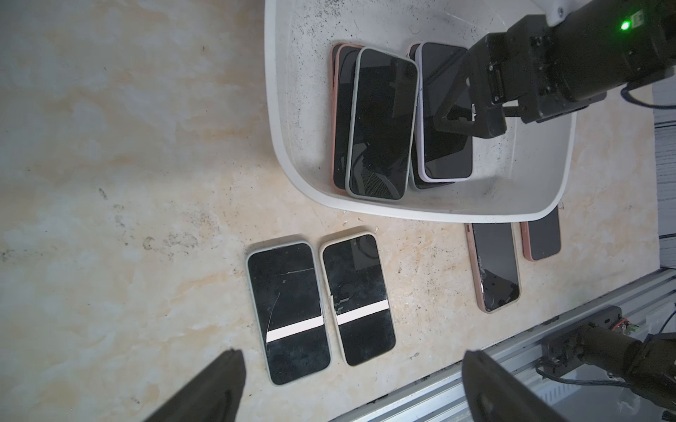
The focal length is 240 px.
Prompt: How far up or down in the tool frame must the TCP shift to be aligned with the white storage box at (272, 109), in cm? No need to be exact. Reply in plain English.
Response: For the arm to point straight at the white storage box at (272, 109), its up/down shift in the tool frame is 8 cm up.

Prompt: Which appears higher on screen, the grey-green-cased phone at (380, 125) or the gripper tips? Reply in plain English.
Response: The grey-green-cased phone at (380, 125) is higher in the photo.

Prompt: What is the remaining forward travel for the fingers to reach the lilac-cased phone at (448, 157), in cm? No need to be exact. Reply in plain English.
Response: Only counting the approach direction, the lilac-cased phone at (448, 157) is forward of the fingertip plane by 22 cm.

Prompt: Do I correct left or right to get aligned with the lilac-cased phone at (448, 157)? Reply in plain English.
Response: The lilac-cased phone at (448, 157) is positioned to the gripper's right.

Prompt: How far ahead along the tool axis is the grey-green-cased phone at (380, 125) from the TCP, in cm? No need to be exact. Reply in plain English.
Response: Along where the gripper points, the separation between its tips and the grey-green-cased phone at (380, 125) is 20 cm.

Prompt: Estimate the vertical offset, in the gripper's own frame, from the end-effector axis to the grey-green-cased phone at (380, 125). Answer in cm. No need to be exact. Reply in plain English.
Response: In the gripper's own frame, the vertical correction needed to align with the grey-green-cased phone at (380, 125) is 6 cm up.

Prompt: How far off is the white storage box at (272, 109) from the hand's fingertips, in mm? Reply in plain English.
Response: The Euclidean distance from the gripper fingertips to the white storage box at (272, 109) is 171 mm.

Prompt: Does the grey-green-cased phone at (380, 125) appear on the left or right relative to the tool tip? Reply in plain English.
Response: Relative to my fingers, the grey-green-cased phone at (380, 125) is on my right.

